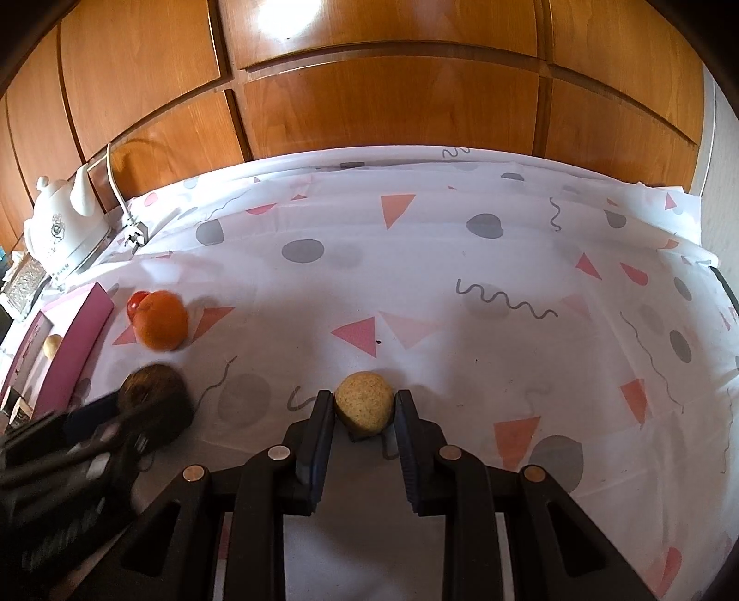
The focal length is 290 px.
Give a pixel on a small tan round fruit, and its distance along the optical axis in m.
(364, 401), 0.110 metres
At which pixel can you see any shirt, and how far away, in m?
can't see any shirt
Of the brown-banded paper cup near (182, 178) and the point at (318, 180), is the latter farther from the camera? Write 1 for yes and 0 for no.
brown-banded paper cup not visible
